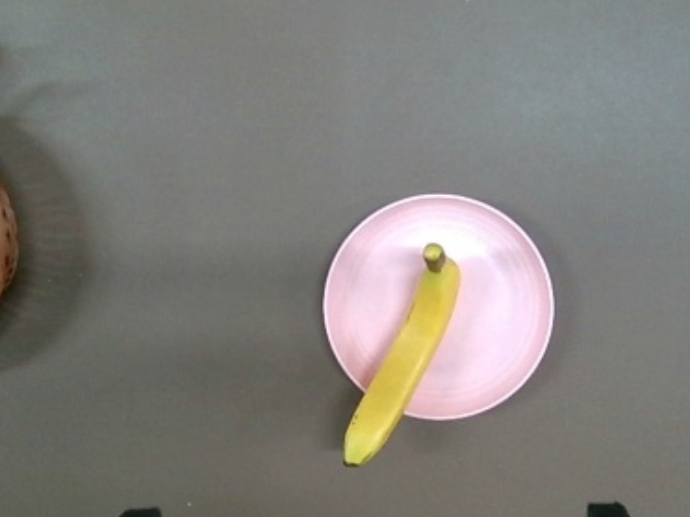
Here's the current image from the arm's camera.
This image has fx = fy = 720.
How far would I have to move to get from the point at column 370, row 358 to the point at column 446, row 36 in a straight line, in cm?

Approx. 28.8 cm

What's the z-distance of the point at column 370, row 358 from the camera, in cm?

Approx. 64.0 cm

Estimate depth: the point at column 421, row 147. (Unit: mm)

Approx. 619 mm

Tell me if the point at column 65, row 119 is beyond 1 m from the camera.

Nope

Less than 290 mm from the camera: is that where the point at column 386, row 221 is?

Nope

